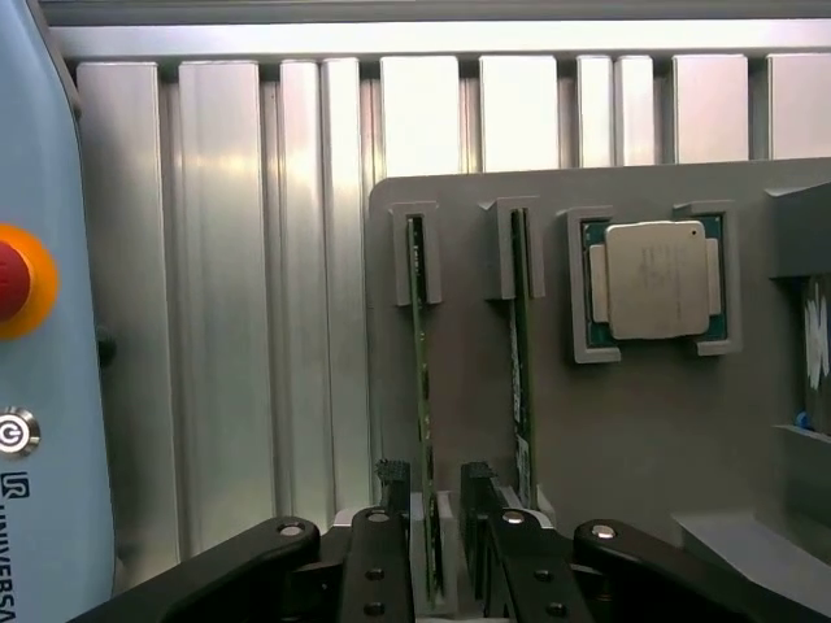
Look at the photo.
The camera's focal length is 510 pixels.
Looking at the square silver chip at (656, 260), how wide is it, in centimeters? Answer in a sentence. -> The span of the square silver chip at (656, 260) from edge to edge is 3.7 cm.
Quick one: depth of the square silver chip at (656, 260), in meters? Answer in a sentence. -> The camera is separated from the square silver chip at (656, 260) by 0.187 m.
